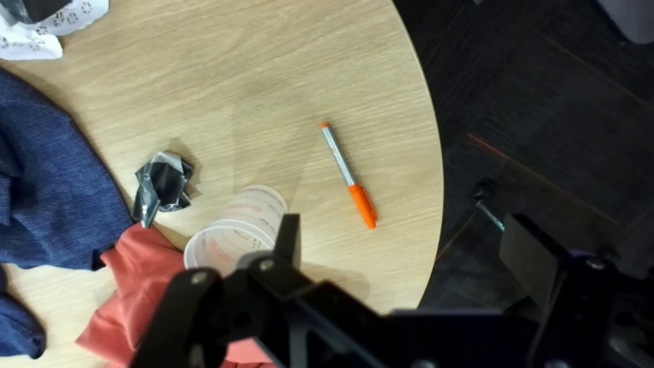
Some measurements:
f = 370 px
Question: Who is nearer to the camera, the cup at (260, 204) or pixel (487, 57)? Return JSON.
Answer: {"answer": "cup at (260, 204)"}

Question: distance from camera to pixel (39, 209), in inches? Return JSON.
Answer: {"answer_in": 17.8}

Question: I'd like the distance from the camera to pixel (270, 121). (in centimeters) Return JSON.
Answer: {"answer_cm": 40.3}

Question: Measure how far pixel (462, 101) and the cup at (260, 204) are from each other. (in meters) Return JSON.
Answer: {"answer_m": 0.867}

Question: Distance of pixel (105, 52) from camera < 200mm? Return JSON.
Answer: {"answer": false}

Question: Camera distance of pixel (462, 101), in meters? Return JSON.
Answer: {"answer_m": 1.083}

